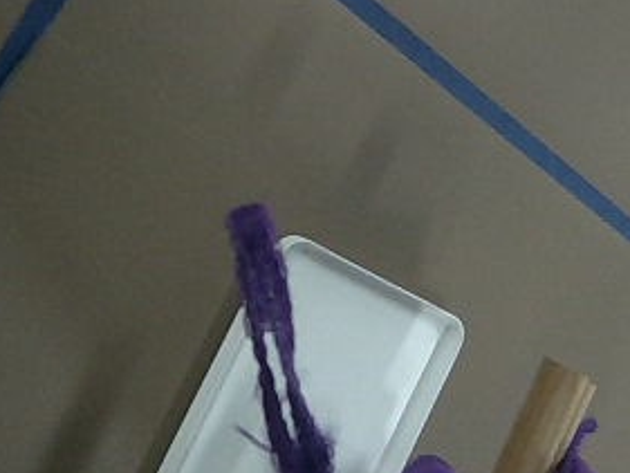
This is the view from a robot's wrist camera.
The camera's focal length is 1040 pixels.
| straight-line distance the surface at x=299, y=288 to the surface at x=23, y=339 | 11cm |
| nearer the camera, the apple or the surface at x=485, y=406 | Apple not visible |
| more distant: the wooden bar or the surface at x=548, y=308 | The surface at x=548, y=308 |
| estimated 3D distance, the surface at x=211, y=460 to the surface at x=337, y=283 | 9cm |
